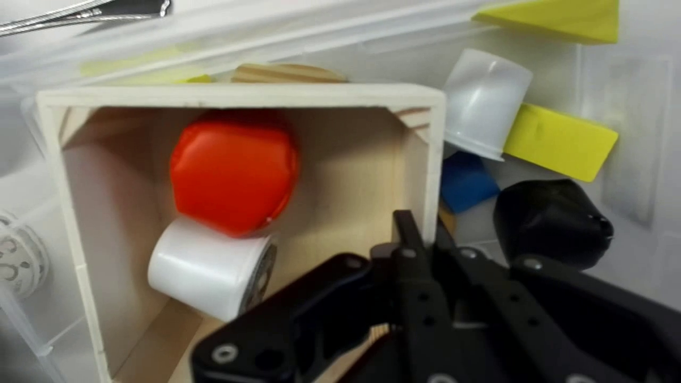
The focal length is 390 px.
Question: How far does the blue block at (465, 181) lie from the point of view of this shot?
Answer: I'd estimate 9.3 in.

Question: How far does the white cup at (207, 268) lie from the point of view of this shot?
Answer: I'd estimate 6.8 in.

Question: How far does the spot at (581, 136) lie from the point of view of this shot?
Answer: I'd estimate 8.2 in.

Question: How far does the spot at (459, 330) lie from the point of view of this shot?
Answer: I'd estimate 3.8 in.

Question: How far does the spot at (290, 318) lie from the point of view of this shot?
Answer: I'd estimate 3.8 in.

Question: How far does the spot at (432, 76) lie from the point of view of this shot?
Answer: I'd estimate 9.0 in.

